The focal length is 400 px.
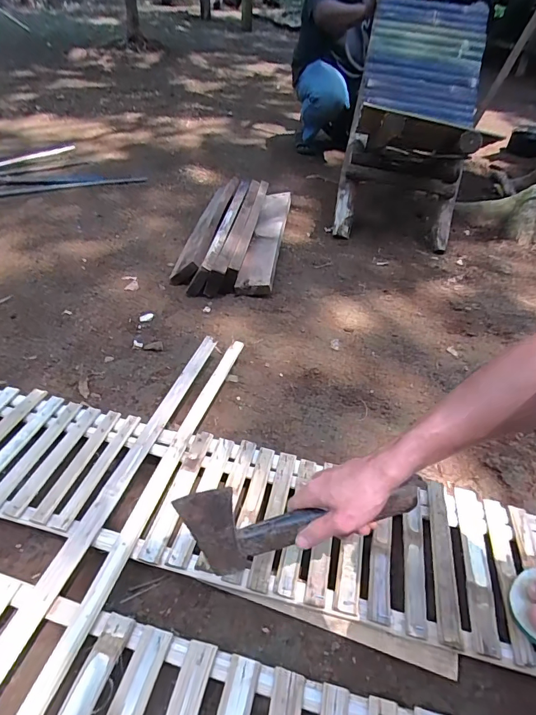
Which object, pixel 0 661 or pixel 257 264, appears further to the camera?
pixel 257 264

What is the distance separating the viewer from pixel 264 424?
77.4cm

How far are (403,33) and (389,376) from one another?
4.160ft

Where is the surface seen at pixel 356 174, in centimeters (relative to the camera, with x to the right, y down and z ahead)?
(30.8, -63.8, 140.5)

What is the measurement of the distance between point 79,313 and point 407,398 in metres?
0.82

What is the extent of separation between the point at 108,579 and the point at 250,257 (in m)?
0.93

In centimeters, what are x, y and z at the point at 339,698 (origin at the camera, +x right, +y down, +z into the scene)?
(7.8, 36.9, 43.5)

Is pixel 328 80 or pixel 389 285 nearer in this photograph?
pixel 389 285

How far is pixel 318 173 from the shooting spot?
1945 millimetres

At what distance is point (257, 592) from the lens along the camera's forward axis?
51.4 cm

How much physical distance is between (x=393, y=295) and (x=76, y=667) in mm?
1038

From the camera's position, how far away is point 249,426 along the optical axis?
0.77 metres

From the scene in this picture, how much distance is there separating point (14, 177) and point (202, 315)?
1.34m

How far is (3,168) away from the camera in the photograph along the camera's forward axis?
175.2 centimetres

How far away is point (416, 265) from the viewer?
51.69 inches

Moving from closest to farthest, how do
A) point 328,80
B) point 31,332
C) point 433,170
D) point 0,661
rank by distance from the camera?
point 0,661 < point 31,332 < point 433,170 < point 328,80

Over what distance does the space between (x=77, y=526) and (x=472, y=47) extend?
1730 mm

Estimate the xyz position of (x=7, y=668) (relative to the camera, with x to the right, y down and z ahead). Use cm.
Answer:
(-28.9, 34.5, 44.6)

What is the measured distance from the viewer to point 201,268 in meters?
1.05

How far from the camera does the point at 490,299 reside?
3.749ft

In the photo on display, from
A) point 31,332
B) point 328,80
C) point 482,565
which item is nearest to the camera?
point 482,565

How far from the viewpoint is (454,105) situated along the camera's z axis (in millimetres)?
1359

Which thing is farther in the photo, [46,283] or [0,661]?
[46,283]
